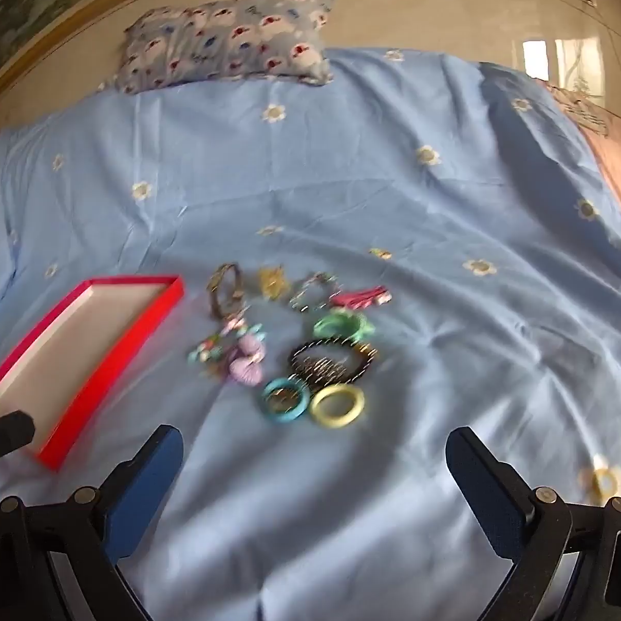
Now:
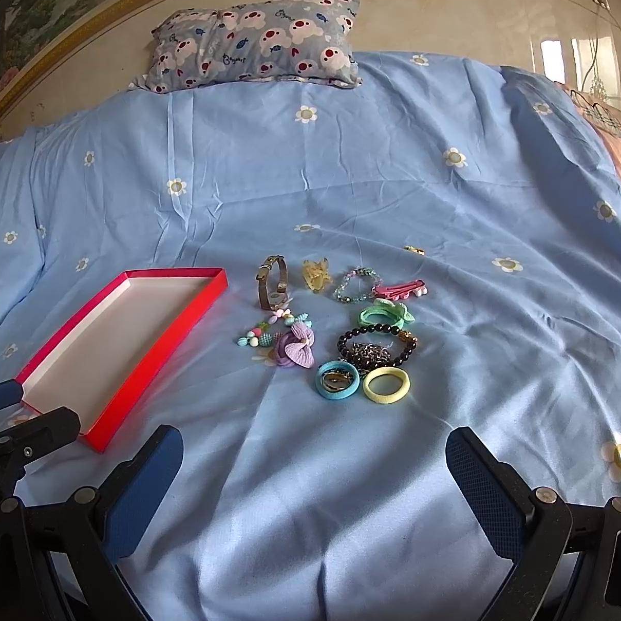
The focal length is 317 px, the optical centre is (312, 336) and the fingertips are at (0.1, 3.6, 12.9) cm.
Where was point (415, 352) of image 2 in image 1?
[372, 367]
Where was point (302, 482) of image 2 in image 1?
[239, 513]
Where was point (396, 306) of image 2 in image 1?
[353, 317]
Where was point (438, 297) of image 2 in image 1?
[402, 304]
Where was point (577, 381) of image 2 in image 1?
[553, 399]
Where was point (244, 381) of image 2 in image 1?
[190, 400]
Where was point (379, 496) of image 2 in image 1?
[322, 531]
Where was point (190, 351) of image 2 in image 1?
[142, 365]
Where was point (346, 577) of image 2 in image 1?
[287, 615]
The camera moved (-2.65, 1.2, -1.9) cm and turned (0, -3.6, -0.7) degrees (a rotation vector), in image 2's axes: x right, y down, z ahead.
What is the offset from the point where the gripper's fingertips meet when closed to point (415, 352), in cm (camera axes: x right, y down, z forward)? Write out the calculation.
In image 1: (372, 367)
Lens distortion: too large to triangulate
Depth ≈ 26.9 cm
Right of the camera ≈ 9.1 cm
Down from the camera ≈ 1.5 cm
Offset = (right, down, depth) - fingertips = (9.1, 1.5, 26.9) - (0.1, 3.6, 12.9) = (9.0, -2.1, 14.0) cm
Is that point where the fingertips would close? no
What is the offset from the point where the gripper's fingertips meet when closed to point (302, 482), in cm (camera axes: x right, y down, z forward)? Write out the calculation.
In image 1: (239, 513)
Lens distortion: too large to triangulate
Depth ≈ 18.0 cm
Right of the camera ≈ -0.6 cm
Down from the camera ≈ 9.0 cm
Offset = (right, down, depth) - fingertips = (-0.6, 9.0, 18.0) - (0.1, 3.6, 12.9) = (-0.7, 5.4, 5.1) cm
Is that point where the fingertips would close? no
